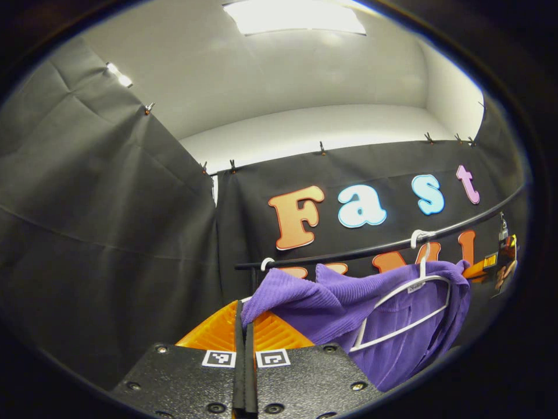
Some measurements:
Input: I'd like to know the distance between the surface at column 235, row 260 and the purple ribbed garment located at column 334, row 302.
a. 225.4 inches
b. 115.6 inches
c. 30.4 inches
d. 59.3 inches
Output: c
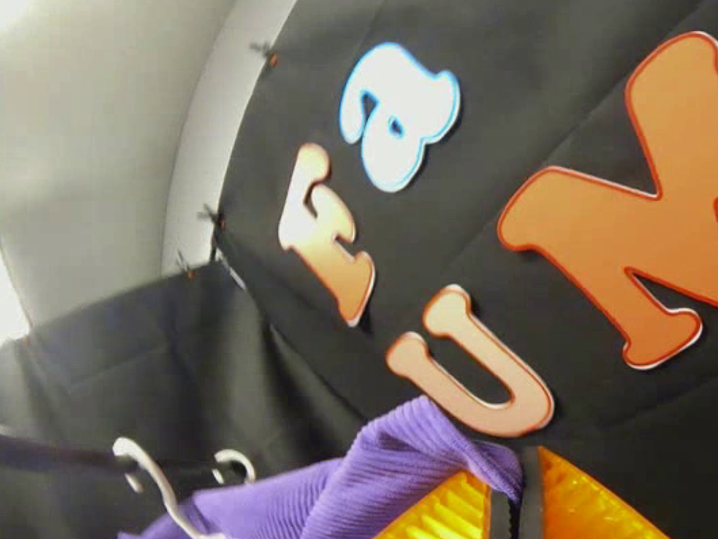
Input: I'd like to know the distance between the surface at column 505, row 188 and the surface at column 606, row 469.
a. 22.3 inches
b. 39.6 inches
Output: a
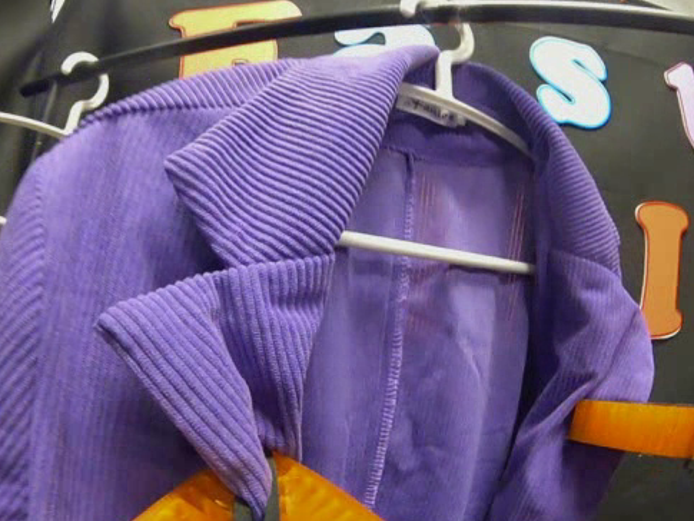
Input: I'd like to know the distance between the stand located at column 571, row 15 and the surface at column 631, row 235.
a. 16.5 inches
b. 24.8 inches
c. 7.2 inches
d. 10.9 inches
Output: b
